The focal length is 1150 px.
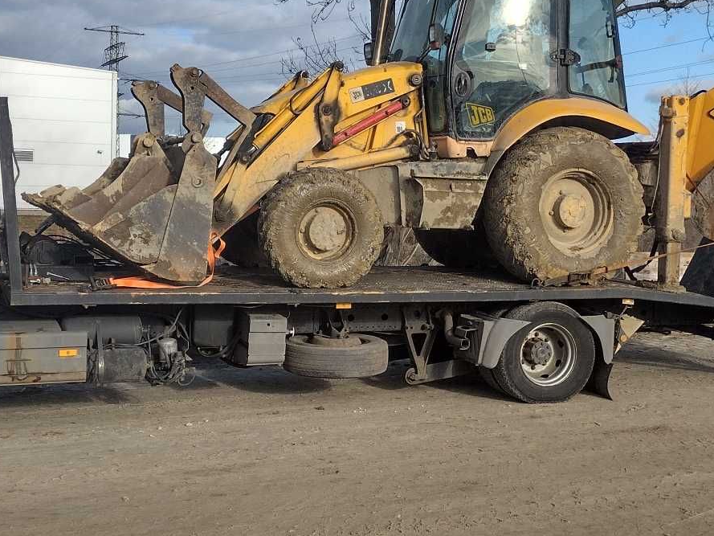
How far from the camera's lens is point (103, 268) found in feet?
29.1

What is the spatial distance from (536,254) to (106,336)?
134 inches

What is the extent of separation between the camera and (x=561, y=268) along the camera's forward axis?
9.32 m

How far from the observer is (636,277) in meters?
10.1

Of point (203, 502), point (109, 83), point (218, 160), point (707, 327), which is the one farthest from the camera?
point (109, 83)

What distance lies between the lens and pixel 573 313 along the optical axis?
943 cm

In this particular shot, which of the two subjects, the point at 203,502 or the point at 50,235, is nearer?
the point at 203,502

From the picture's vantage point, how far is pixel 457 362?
9680 mm

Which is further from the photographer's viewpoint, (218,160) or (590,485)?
(218,160)

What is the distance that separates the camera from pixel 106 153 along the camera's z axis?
98.4 feet

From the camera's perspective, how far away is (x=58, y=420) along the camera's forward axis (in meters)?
8.58

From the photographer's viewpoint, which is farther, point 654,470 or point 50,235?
point 50,235

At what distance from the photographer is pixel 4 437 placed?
26.4 ft

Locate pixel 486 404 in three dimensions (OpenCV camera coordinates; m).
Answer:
(1.07, 1.12, 9.48)

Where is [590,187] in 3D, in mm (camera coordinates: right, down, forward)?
(1957, -675, 9524)

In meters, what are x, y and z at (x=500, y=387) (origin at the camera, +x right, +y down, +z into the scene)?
(1.20, 0.99, 9.56)

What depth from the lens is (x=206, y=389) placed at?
391 inches

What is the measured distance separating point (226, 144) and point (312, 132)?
675mm

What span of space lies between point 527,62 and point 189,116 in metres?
2.92

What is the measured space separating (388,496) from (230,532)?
109 centimetres

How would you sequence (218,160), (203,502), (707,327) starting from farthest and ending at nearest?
(707,327)
(218,160)
(203,502)

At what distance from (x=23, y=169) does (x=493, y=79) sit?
847 inches

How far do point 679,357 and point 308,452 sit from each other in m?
5.71
